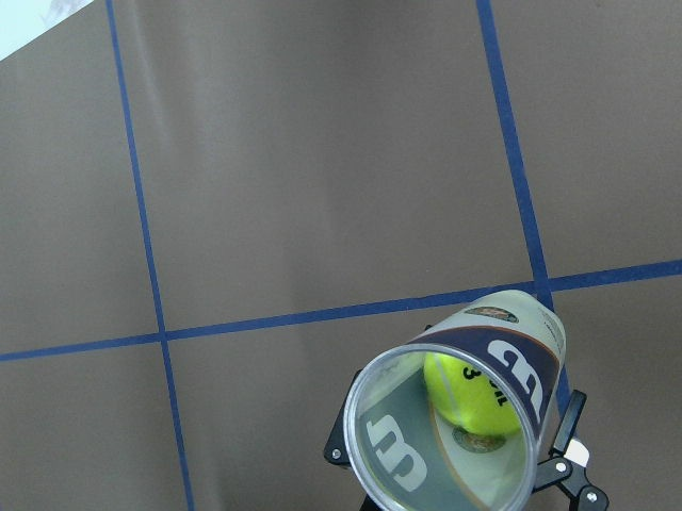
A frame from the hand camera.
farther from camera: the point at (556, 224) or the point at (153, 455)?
The point at (153, 455).
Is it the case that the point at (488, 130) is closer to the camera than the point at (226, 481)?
Yes.
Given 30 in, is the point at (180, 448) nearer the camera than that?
Yes.
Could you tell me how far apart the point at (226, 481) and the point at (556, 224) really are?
~16 in.
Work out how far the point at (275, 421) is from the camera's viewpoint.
~19 in.
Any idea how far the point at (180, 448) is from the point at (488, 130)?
~18 in.
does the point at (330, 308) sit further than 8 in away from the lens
Yes.
